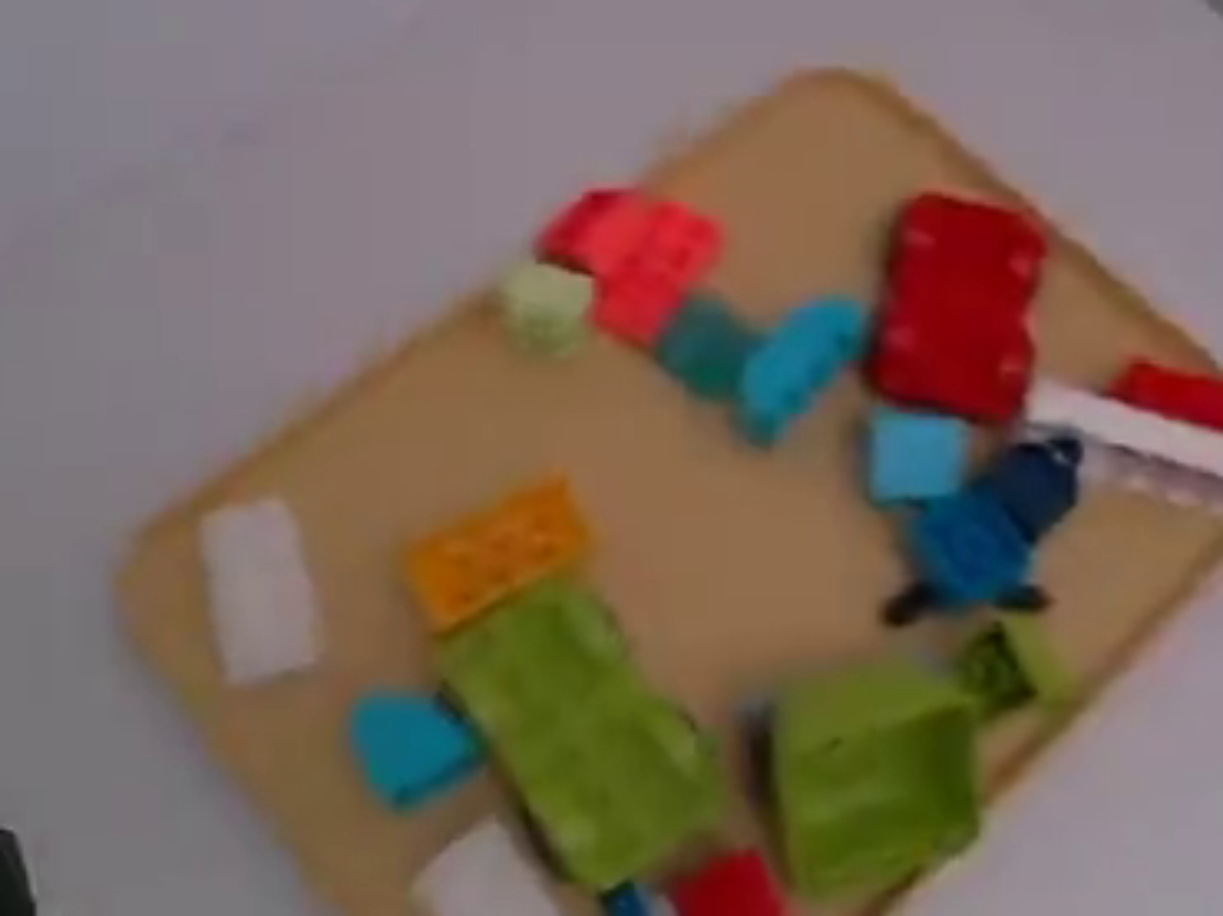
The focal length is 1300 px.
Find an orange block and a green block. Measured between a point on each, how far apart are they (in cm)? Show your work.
Orange block: at (494, 557), depth ≈ 44.3 cm
Green block: at (580, 719), depth ≈ 42.0 cm
Difference in the image plane ≈ 5.9 cm
Depth difference = 44.3 - 42.0 = 2.3 cm
Distance = sqrt(difference in the image plane^2 + depth difference^2) = sqrt(5.9^2 + 2.3^2) = 6.3 cm
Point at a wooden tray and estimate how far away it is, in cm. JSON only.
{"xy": [702, 524], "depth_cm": 47.8}
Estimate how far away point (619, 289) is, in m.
0.51
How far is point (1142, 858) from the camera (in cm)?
43.7
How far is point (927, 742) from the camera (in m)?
0.41
